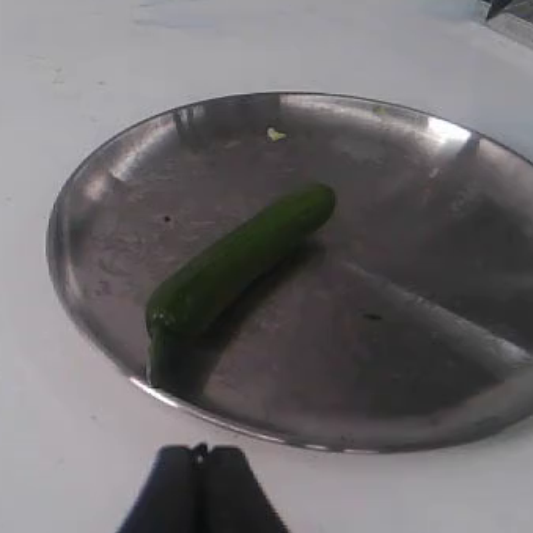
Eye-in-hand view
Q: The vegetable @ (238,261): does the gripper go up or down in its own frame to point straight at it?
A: down
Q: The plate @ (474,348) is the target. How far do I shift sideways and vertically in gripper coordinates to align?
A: right 11.1 centimeters, down 5.5 centimeters
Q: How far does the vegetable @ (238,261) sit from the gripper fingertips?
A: about 20.1 centimeters
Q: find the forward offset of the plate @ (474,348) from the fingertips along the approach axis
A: about 18.0 centimeters
